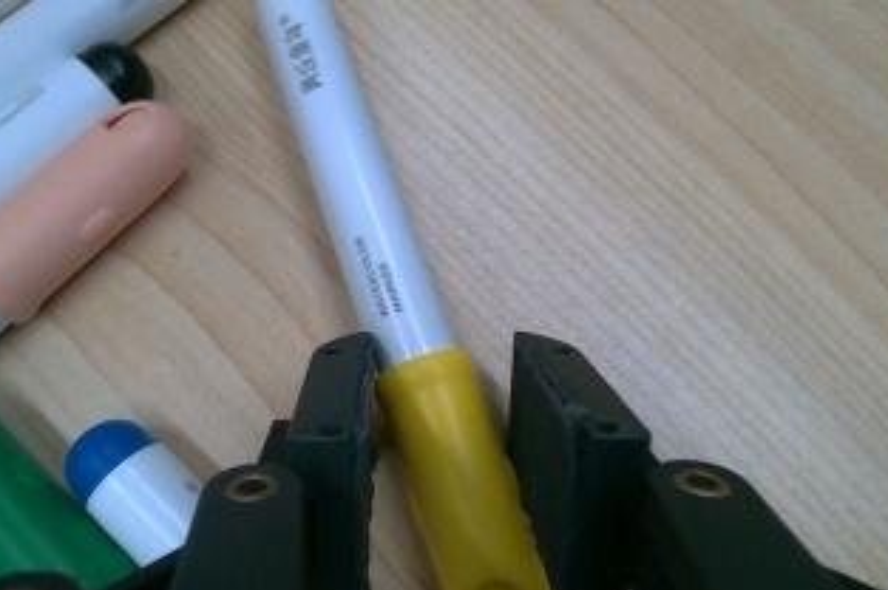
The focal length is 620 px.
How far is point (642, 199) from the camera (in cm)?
12.5
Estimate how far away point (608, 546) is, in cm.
7.1
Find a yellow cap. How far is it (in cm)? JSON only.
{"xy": [463, 492], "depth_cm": 8.3}
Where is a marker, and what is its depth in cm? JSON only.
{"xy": [12, 259], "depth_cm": 10.3}
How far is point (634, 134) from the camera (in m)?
0.129
